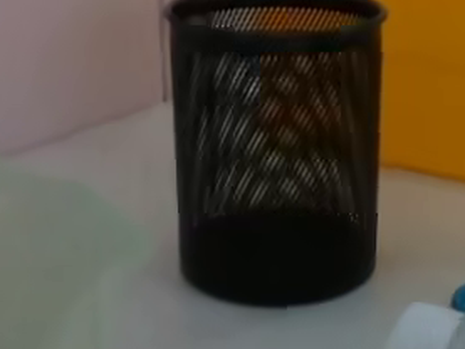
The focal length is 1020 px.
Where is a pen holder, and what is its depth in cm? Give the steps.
Pixel: (274, 146)
Edge pixels: (175, 142), (380, 150)
Span in pixels = sqrt((380 - 175)**2 + (150 - 142)**2) = 205 px
True span ~ 7.6 cm
Depth = focal length * true span / span in pixels = 1020 * 7.6 / 205 = 37.8 cm
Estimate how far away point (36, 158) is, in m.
0.509
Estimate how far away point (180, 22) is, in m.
0.356
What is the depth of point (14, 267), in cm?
34.3
